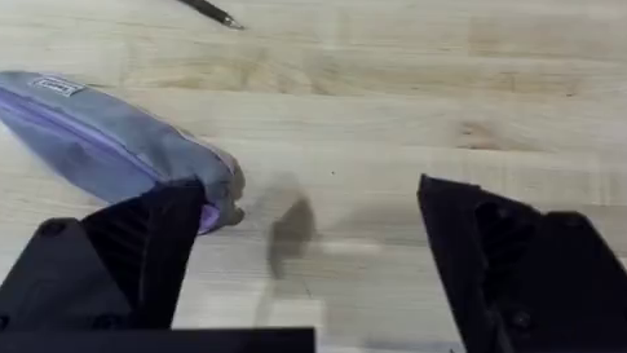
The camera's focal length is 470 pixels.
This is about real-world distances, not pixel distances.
The straight-line distance between point (372, 126) and point (286, 73) is 97mm.
Judging by eye, point (372, 126) is 441mm from the camera.
The depth of point (239, 13) is 458mm.
distance from point (557, 104) to point (175, 0) is roughly 382mm
The distance between the lens and point (175, 0) is 461mm.
The camera is separated from point (269, 158) by 438mm.
In camera coordinates, point (220, 257) has a depth of 426mm.
Looking through the camera, point (286, 73) is about 449mm away.
